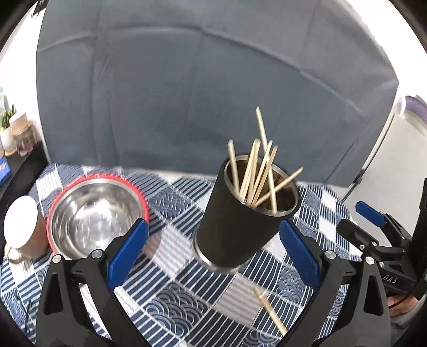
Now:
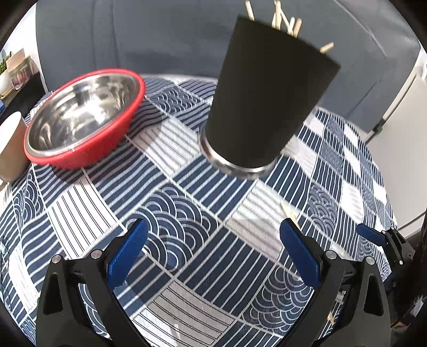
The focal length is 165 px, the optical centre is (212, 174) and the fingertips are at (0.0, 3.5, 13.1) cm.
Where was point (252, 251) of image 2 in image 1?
[232, 322]
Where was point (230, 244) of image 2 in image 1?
[217, 319]
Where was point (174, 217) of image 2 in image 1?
[178, 304]
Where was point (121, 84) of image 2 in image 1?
[124, 193]
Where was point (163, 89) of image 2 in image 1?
[159, 190]
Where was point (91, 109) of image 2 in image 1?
[100, 211]
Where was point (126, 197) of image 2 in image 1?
[143, 291]
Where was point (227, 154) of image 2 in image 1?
[213, 256]
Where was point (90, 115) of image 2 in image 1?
[101, 217]
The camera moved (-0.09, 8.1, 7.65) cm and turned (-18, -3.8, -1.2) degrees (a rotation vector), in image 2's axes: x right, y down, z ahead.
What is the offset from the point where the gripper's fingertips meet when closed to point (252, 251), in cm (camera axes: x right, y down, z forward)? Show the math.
In image 1: (232, 322)
Lens distortion: too large to triangulate
Depth by eye ≈ 15.3 cm
Right of the camera ≈ 4.1 cm
Down from the camera ≈ 8.0 cm
From the fingertips = (right, down, depth) - fingertips = (4.1, 8.0, 15.3) - (0.0, 3.5, 13.1) = (4.1, 4.5, 2.2) cm
Would closing now pinch that exact spot? no
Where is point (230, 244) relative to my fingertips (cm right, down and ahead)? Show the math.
In image 1: (217, 319)
Lens distortion: too large to triangulate
Depth by eye ≈ 15.4 cm
Right of the camera ≈ 1.8 cm
Down from the camera ≈ 7.1 cm
From the fingertips = (right, down, depth) - fingertips = (1.8, 7.1, 15.4) - (0.0, 3.5, 13.1) = (1.8, 3.6, 2.3) cm
Would closing now pinch that exact spot? no
